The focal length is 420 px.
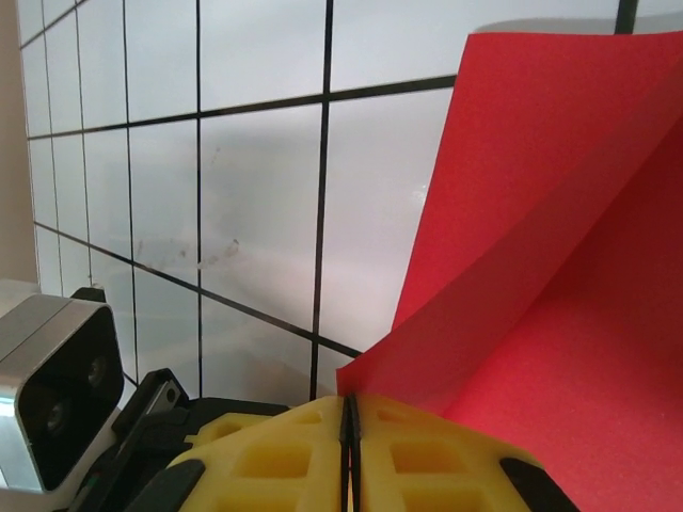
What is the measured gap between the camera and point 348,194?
164mm

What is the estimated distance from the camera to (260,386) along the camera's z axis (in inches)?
8.55

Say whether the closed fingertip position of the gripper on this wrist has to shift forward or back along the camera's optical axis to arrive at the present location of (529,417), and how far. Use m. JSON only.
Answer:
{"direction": "forward", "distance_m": 0.023}

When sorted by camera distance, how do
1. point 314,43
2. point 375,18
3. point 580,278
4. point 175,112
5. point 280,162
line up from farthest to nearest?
point 175,112 → point 280,162 → point 314,43 → point 375,18 → point 580,278

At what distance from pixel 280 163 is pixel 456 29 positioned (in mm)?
92

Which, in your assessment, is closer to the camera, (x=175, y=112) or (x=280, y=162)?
(x=280, y=162)

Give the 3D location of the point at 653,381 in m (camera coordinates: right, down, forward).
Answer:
(0.072, 0.028, 0.097)

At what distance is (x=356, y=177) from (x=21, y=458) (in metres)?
0.132

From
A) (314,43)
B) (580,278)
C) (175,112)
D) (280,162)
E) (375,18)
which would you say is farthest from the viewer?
(175,112)

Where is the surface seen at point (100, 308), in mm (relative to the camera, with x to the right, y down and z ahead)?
(-76, 15, 133)

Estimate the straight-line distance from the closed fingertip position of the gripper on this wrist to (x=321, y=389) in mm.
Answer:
95

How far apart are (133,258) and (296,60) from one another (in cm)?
21.2

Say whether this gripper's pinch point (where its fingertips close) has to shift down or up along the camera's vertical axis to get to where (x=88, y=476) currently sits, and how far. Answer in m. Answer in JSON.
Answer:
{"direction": "down", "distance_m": 0.044}

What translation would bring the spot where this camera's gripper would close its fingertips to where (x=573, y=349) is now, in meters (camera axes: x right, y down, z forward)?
(0.057, -0.012, 0.014)

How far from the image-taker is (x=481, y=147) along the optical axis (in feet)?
0.395

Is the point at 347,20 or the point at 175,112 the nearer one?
the point at 347,20

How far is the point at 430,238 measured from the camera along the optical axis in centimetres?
13.8

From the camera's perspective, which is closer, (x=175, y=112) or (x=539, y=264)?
(x=539, y=264)

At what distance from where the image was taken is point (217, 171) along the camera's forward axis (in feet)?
0.738

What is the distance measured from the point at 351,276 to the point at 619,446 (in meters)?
0.099

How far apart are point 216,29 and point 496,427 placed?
0.219 meters

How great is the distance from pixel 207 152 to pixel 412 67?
13.3 centimetres

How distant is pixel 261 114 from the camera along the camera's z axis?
0.639ft

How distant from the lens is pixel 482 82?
0.120 meters

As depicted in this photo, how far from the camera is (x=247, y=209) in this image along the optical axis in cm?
21.0

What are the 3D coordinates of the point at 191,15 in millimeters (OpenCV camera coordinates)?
(-82, -134, 228)

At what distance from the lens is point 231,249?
223 mm
